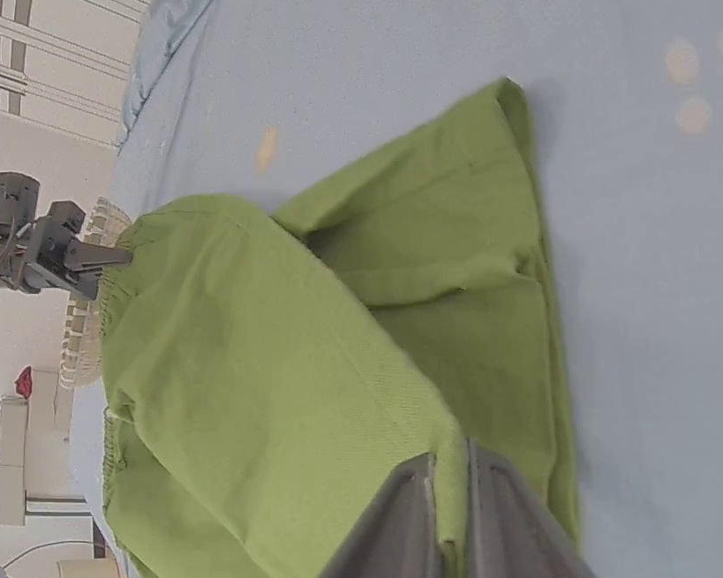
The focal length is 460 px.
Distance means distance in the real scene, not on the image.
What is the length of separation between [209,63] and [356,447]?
57.8cm

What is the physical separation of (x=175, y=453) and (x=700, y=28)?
11.44 inches

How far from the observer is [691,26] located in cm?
9.9

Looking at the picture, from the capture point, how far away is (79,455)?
0.956 m

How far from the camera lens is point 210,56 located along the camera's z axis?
0.573 metres

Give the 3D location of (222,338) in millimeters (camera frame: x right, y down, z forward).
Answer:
(-74, 27, 241)

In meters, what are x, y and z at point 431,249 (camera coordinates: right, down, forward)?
(0.025, -0.014, 0.164)

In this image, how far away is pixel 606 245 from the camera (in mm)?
119

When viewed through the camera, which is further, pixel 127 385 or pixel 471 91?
pixel 127 385

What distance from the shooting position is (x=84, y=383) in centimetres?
59.0

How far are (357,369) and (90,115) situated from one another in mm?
2492

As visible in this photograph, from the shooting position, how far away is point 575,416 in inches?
4.77

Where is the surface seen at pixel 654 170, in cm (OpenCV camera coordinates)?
(8.2, -3.2, 10.8)

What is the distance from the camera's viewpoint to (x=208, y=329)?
0.831ft

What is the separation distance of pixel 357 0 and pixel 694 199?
256 mm

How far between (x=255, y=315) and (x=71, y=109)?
2.421 meters

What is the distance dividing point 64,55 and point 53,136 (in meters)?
0.815

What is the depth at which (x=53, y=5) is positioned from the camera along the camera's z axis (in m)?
1.330

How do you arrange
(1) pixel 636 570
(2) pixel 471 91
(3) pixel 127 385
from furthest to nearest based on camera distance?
(3) pixel 127 385, (2) pixel 471 91, (1) pixel 636 570

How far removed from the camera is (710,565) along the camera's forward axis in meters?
0.084

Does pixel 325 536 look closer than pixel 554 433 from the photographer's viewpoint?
No

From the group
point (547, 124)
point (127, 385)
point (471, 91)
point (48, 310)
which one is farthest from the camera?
point (48, 310)

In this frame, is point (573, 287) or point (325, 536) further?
point (325, 536)
